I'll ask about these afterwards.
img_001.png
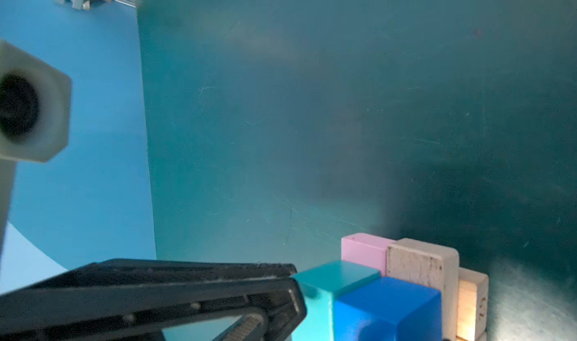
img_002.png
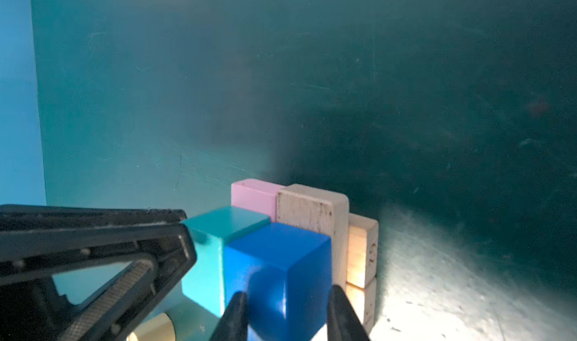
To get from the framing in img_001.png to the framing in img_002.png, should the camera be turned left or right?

right

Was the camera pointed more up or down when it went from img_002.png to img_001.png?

up

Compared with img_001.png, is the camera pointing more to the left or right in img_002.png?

right

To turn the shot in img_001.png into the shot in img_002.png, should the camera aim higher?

no

